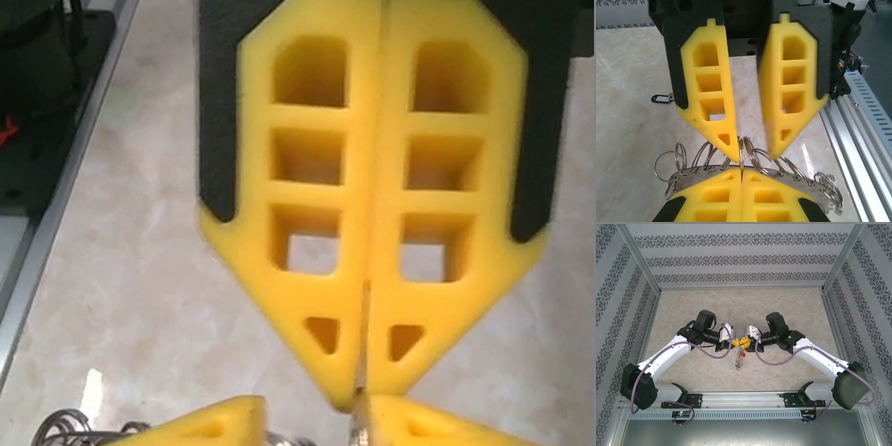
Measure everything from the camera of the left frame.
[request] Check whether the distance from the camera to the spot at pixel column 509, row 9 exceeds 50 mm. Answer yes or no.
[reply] Yes
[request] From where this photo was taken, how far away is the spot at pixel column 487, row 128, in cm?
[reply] 8.9
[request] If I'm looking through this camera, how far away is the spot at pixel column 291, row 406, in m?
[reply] 0.317
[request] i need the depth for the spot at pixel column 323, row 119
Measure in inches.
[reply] 3.6
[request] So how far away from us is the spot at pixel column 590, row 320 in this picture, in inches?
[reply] 13.5
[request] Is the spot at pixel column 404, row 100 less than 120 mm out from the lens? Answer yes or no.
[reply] Yes
